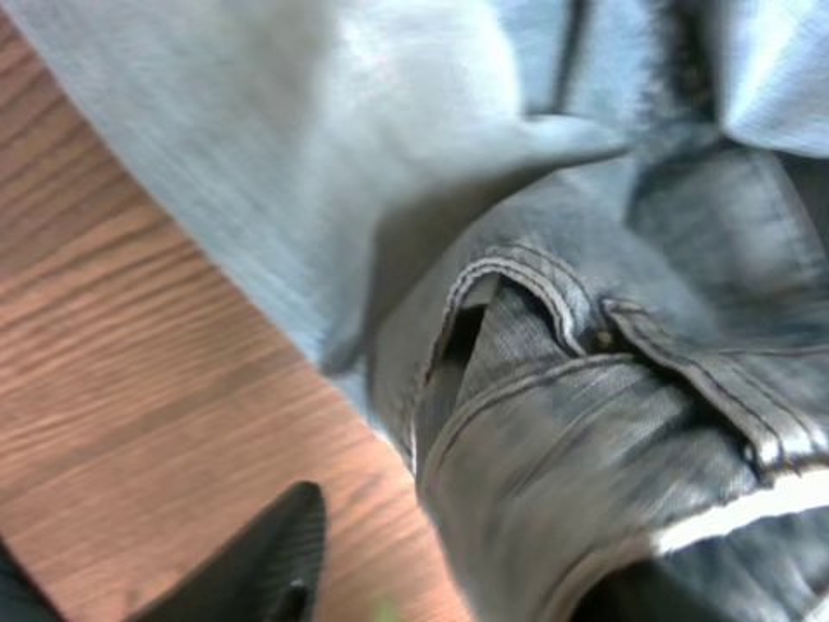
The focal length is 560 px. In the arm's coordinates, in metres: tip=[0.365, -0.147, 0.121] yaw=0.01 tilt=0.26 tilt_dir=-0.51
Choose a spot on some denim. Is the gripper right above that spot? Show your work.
Denim: pixel (482, 132)
Spot straight below the gripper: (367, 227)
Gap right in the image ≈ 0.039 m
Gap up in the image ≈ 0.030 m
Image right, in the arm's axes = (cos(yaw), sin(yaw)) = (cos(0.01), sin(0.01)) = (1.000, 0.010)
Image up, in the arm's axes = (-sin(yaw), cos(yaw)) = (-0.010, 1.000)
Move = gap right * image right + gap up * image up = 0.039 * (1.000, 0.010) + 0.030 * (-0.010, 1.000) = (0.039, 0.030) m
Target = tip + move = (0.365, -0.147) + (0.039, 0.030) = (0.404, -0.117) m
Distance to move = sqrt(0.039^2 + 0.030^2) = 0.049 m
Lined up (within 0.02 m)? 0.049 >= 0.02, so no
